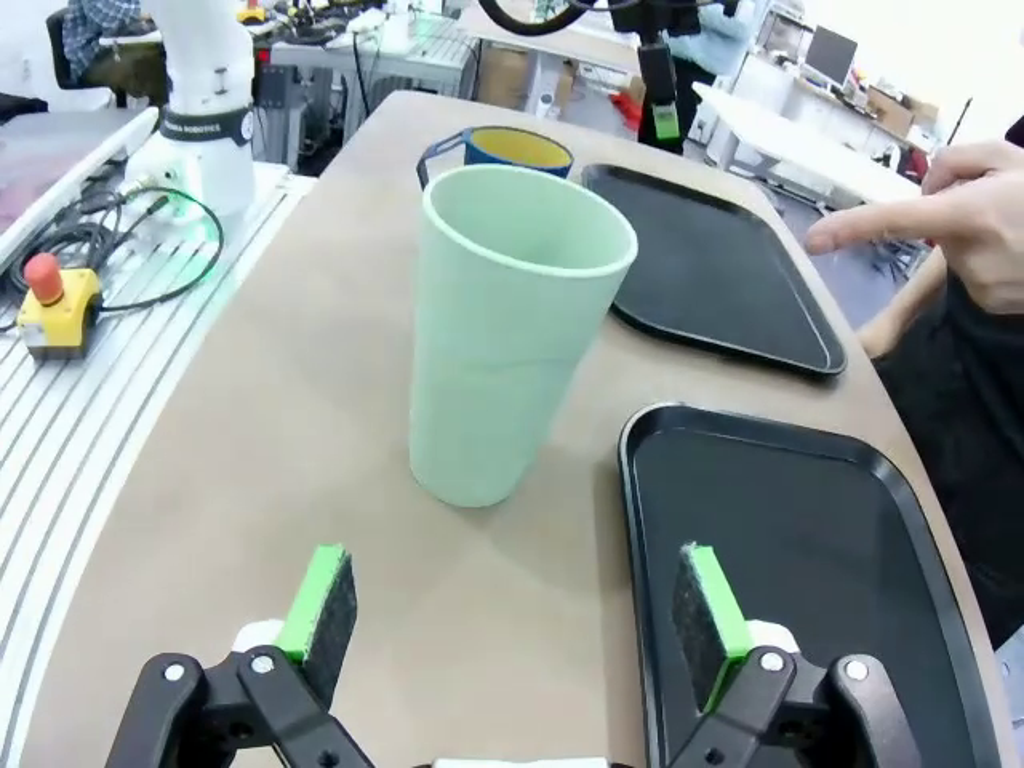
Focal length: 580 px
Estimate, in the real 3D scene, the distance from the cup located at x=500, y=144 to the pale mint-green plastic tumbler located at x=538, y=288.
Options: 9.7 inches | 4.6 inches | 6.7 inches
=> 9.7 inches
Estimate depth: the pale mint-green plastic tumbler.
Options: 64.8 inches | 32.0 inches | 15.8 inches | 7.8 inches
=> 7.8 inches
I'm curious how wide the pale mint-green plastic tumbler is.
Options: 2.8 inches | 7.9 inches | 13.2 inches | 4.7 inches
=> 2.8 inches
